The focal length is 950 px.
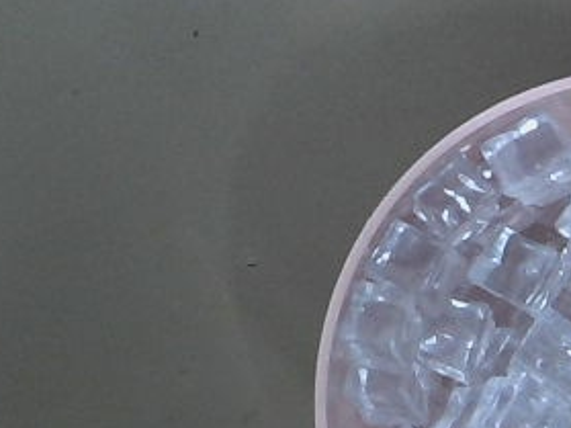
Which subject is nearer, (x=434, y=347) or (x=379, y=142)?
(x=434, y=347)

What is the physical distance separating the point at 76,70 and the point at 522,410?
8.32 inches

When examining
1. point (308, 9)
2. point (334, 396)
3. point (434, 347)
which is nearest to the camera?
point (334, 396)

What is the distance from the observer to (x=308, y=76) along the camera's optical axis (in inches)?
14.71

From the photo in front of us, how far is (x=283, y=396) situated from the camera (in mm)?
377

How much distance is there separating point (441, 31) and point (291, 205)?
0.298 ft

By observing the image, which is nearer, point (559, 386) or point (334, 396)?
point (334, 396)

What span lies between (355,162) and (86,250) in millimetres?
113

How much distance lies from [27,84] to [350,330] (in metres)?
0.174

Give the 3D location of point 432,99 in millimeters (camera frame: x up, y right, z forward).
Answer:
(45, 58, 372)

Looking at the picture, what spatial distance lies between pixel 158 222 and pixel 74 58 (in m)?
0.075

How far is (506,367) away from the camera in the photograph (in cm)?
31.4

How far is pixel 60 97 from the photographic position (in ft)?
1.241

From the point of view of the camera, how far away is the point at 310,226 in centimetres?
37.5

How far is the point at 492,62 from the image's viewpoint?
37.1 centimetres

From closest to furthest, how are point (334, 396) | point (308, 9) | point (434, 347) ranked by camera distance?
point (334, 396), point (434, 347), point (308, 9)

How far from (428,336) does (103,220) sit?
0.142 metres

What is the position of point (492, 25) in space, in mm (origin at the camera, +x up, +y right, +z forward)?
(74, 81, 370)

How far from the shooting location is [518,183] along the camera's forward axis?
30.5 cm

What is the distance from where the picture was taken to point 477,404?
313mm

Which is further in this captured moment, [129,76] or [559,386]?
[129,76]

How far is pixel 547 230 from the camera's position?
12.54 inches

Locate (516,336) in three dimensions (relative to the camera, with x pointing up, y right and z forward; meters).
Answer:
(-0.040, 0.075, 0.315)
